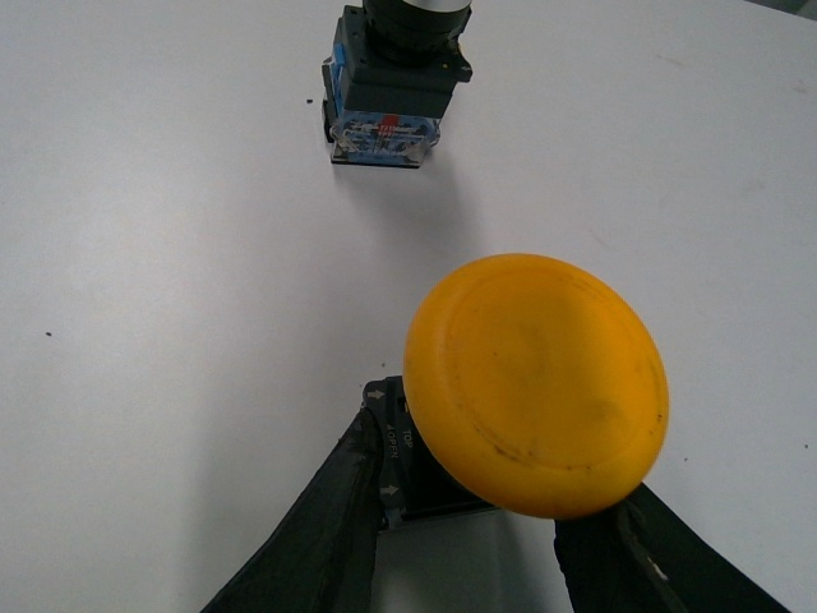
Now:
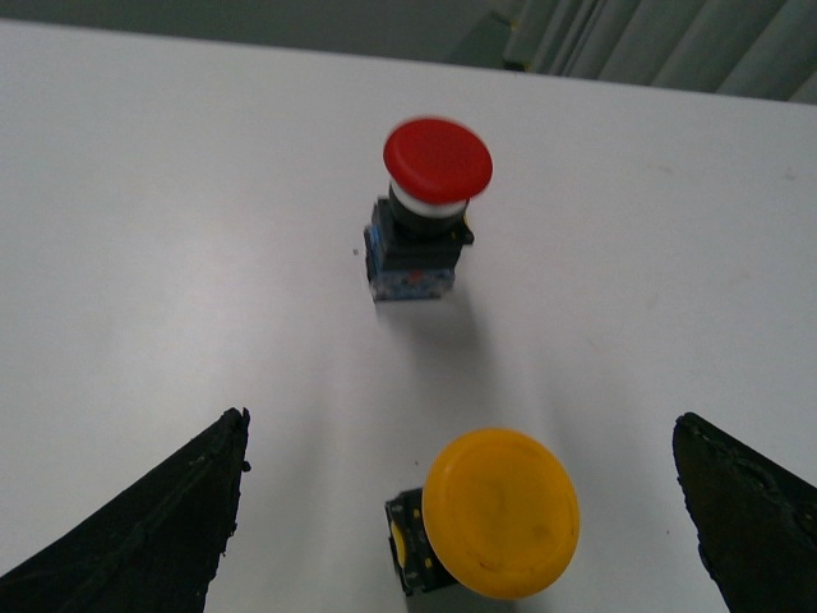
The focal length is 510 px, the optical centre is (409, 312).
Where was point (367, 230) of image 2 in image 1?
[326, 62]
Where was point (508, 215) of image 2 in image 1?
[501, 85]
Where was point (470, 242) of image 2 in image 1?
[466, 78]
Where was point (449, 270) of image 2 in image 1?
[434, 121]
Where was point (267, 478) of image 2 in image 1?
[174, 372]
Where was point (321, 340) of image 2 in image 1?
[259, 202]
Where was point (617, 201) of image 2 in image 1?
[623, 88]
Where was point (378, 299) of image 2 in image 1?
[338, 160]
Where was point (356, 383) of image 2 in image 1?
[305, 259]
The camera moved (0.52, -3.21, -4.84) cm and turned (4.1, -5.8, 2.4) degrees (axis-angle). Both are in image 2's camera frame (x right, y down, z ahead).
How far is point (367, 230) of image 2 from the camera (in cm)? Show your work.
Same point in image 1: (326, 62)
Lens distortion: small
Corrected for the turn = (326, 62) rotated by (-4.1, 5.8, -2.4) degrees = (371, 111)
Shift in y = 111 − 230 = -119 px
Pixels from centre = 111 − 312 = -201 px
Depth = (focal length × move down − pixels from centre × move ahead) / shift = (510 × (-3.21) − (-201) × (-4.84)) / (-119) = (-1637.1 − 972.84) / (-119) = -2609.94 / (-119) = 21.9 cm
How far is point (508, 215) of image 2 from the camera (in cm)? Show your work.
Same point in image 1: (501, 85)
Lens distortion: small
Corrected for the turn = (501, 85) rotated by (-4.1, 5.8, -2.4) degrees = (543, 118)
Shift in y = 118 − 215 = -97 px
Pixels from centre = 118 − 312 = -194 px
Depth = (focal length × move down − pixels from centre × move ahead) / shift = (510 × (-3.21) − (-194) × (-4.84)) / (-97) = (-1637.1 − 938.96) / (-97) = -2576.06 / (-97) = 26.6 cm
